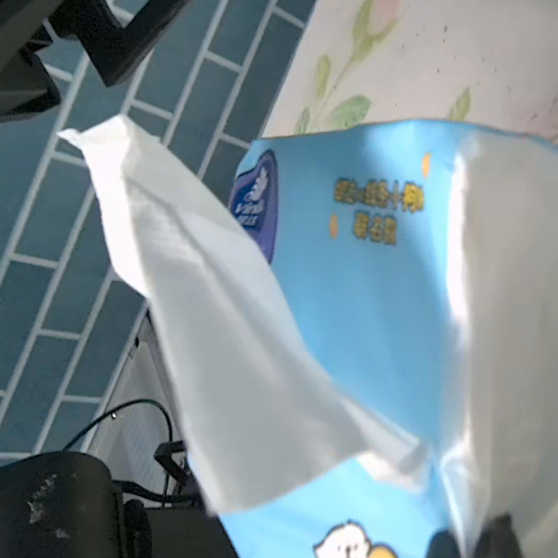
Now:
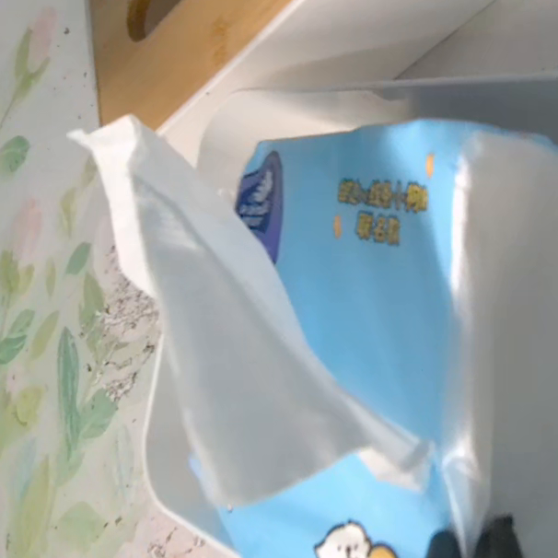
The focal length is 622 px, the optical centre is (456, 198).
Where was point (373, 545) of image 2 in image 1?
moved
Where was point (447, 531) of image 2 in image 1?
moved
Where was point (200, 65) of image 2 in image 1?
out of view
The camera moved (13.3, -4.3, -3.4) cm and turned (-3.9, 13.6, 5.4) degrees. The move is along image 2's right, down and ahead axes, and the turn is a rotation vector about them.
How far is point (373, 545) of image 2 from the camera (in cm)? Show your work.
In image 1: it moved, so can't triangulate
Depth ≈ 10.1 cm
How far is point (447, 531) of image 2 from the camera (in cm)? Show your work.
In image 1: it moved, so can't triangulate
Depth ≈ 9.1 cm
